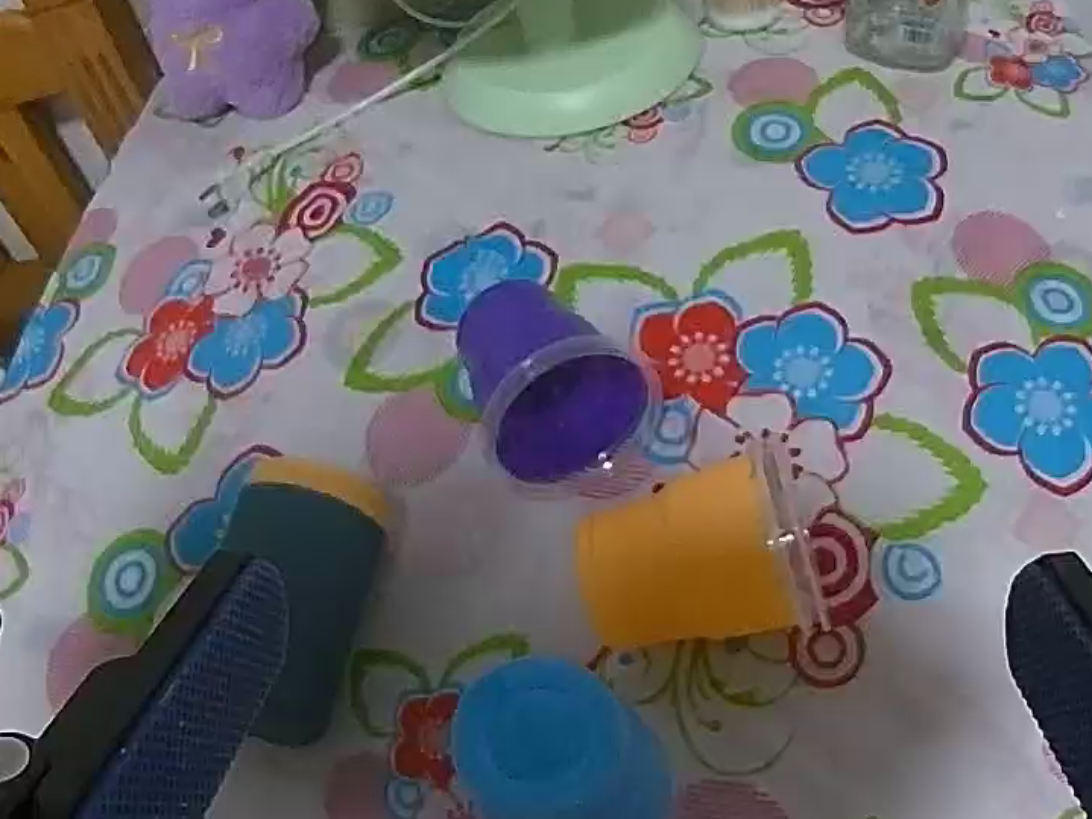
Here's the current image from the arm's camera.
- How wide does the purple cup @ (562, 398) measure? [inches] Tell me briefly.
- My estimate is 2.5 inches.
- distance camera the purple cup @ (562, 398)
[inches] Tell me briefly.
- Looks like 15.6 inches.
- Next: overall length of the purple cup @ (562, 398). [inches] Tell me briefly.
- I'd say 3.5 inches.
- Can you see whether the purple plush toy or the orange cup @ (706, 555) is farther from the camera? Tell me briefly.
- The farther one is the purple plush toy.
- Camera-to-blue fuzzy cup @ (562, 768) range? [inches] Tell me briefly.
- I'd say 9.9 inches.
